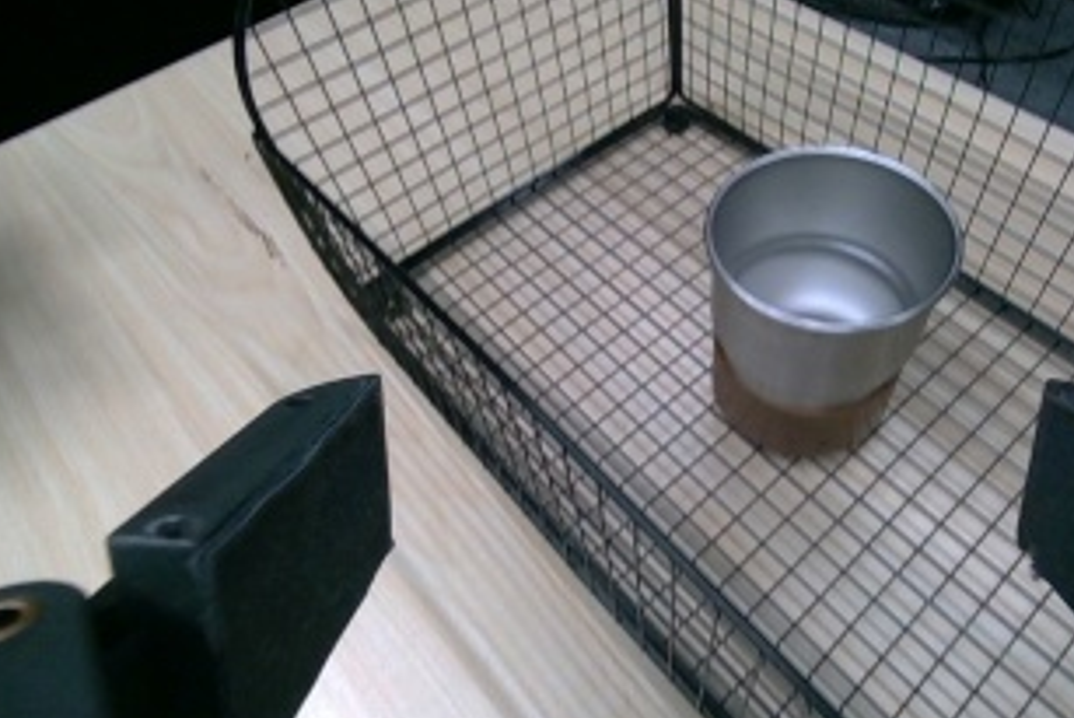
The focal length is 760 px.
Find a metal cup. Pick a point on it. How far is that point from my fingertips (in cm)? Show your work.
Where the fingertips would meet: at (688, 397), depth: about 11.2 cm
Metal cup: at (834, 229), depth: about 28.3 cm
Forward = object depth - fingertip depth = 28.3 - 11.2 = 17.1 cm
Right of the fingertips: about 6.8 cm
Down from the fingertips: about -5.3 cm
Distance = sqrt(forward^2 + right^2 + down^2) = sqrt(17.1^2 + 6.8^2 + (-5.3)^2) = 19.2 cm
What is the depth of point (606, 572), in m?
0.267
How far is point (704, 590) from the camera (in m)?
0.162
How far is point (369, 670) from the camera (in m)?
0.258
